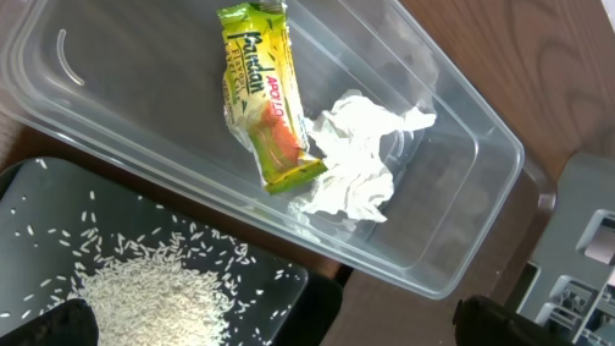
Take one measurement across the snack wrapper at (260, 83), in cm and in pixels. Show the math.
Physical size ≈ 12.8 cm
Endpoints: (241, 4), (287, 189)
Size in pixels = sqrt((287 - 241)^2 + (189 - 4)^2) = 191 px
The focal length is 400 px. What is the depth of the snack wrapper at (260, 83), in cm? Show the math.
Distance = focal length * physical size / size in pixels = 400 * 12.8 / 191 = 26.8 cm
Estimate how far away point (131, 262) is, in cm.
27.7
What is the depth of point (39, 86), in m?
0.222
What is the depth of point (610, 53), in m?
0.523
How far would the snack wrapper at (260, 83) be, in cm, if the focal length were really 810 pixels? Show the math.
Distance = focal length * physical size / size in pixels = 810 * 12.8 / 191 = 54.3 cm
